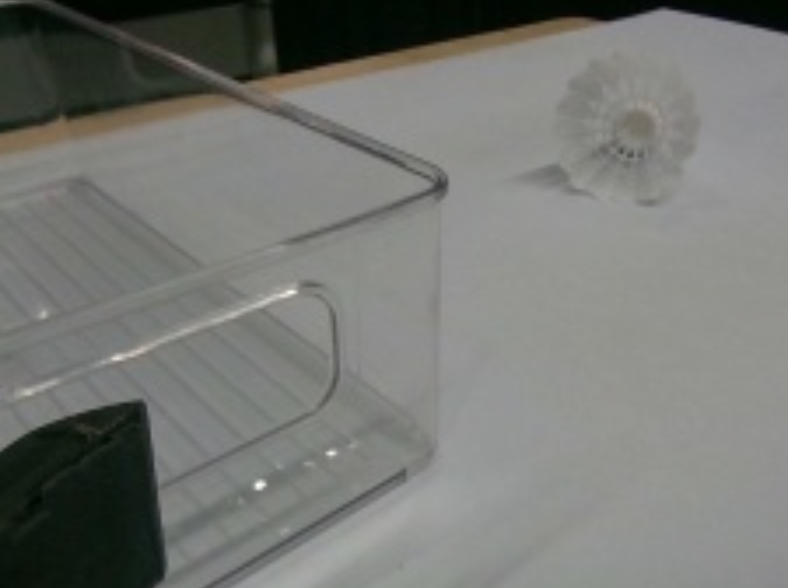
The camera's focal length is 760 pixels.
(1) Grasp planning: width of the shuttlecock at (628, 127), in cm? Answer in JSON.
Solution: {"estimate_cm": 6.0}
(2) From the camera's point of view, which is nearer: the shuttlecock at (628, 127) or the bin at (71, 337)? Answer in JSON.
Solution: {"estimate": "bin"}
